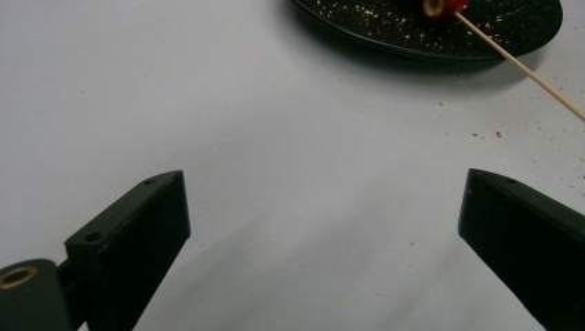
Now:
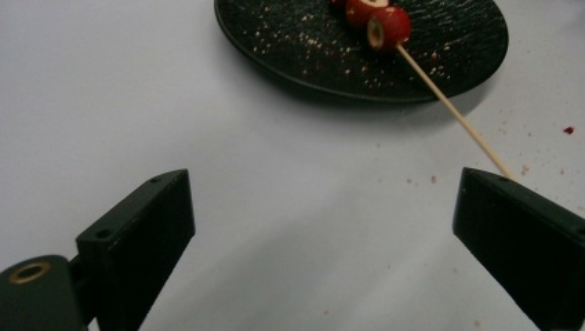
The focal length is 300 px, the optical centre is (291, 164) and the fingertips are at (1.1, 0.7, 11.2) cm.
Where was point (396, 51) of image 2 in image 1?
[454, 19]
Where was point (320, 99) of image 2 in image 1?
[379, 64]
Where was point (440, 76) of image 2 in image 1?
[499, 41]
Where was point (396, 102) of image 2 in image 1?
[461, 59]
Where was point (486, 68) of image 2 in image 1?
[544, 34]
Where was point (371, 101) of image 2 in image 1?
[435, 57]
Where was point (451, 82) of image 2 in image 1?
[511, 45]
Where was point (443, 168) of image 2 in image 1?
[507, 125]
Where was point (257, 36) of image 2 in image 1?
[318, 4]
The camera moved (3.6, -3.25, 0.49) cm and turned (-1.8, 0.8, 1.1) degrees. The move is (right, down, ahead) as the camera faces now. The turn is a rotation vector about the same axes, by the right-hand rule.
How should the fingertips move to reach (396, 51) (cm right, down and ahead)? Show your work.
In image 1: (454, 19)
Lens distortion: small
Without the rotation = (454, 19) rotated by (1.8, -0.8, -1.1) degrees = (448, 5)
Parallax in x = 448 - 396 = 52 px
Pixels from centre = 448 - 291 = 157 px
Depth = (focal length * move right - pixels from centre * move ahead) / parallax = (300 * 3.6 - 157 * 0.49) / 52 = (1080 - 76.93) / 52 = 1003.07 / 52 = 19.3 cm
Right of the camera = (x - centre x) * depth / focal length = (396 - 291) * 19.3 / 300 = 6.8 cm
Down from the camera = (y - centre y) * depth / focal length = (51 - 164) * 19.3 / 300 = -7.3 cm
From the fingertips = (right, down, depth) - fingertips = (6.8, -7.3, 19.3) - (1.1, 0.7, 11.2) = (5.7, -8.0, 8.1) cm
Between the fingers? no
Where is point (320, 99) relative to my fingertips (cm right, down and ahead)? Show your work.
In image 1: (379, 64)
Lens distortion: small
Without the rotation = (379, 64) rotated by (1.8, -0.8, -1.1) degrees = (373, 52)
Parallax in x = 373 - 320 = 53 px
Pixels from centre = 373 - 291 = 82 px
Depth = (focal length * move right - pixels from centre * move ahead) / parallax = (300 * 3.6 - 82 * 0.49) / 53 = (1080 - 40.18) / 53 = 1039.82 / 53 = 19.6 cm
Right of the camera = (x - centre x) * depth / focal length = (320 - 291) * 19.6 / 300 = 1.9 cm
Down from the camera = (y - centre y) * depth / focal length = (99 - 164) * 19.6 / 300 = -4.2 cm
From the fingertips = (right, down, depth) - fingertips = (1.9, -4.2, 19.6) - (1.1, 0.7, 11.2) = (0.8, -4.9, 8.4) cm
Between the fingers? no
